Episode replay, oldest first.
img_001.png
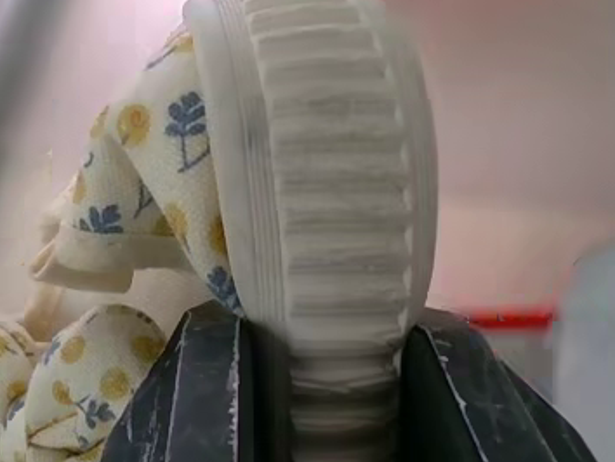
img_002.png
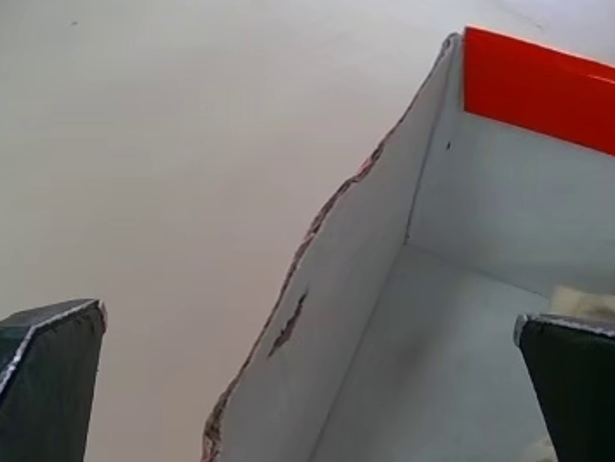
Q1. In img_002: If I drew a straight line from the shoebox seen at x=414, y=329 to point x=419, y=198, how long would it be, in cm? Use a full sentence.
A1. A straight line from the shoebox seen at x=414, y=329 to point x=419, y=198 would be 4.0cm long.

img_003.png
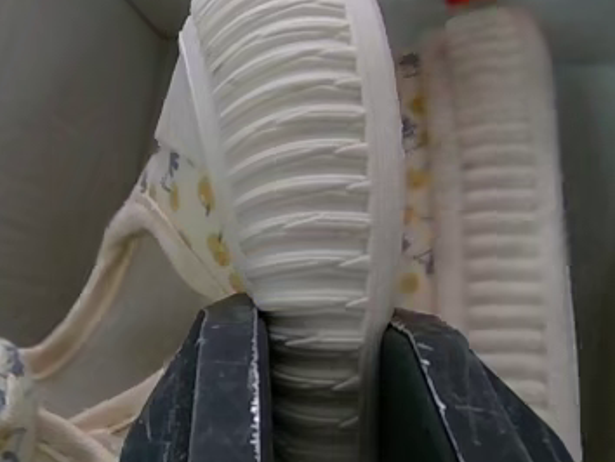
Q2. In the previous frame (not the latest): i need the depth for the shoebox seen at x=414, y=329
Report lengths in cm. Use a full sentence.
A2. The image puts the shoebox seen at x=414, y=329 at a depth of 20.7cm.

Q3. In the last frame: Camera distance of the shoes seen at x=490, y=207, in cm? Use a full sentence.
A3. The shoes seen at x=490, y=207 appear at a camera distance of 14.7cm.

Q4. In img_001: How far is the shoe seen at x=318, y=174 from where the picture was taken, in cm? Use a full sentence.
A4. From where the picture was taken, the shoe seen at x=318, y=174 is about 7.6cm away.

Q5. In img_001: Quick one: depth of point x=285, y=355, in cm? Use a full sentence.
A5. From where the picture was taken, point x=285, y=355 is about 7.8cm away.

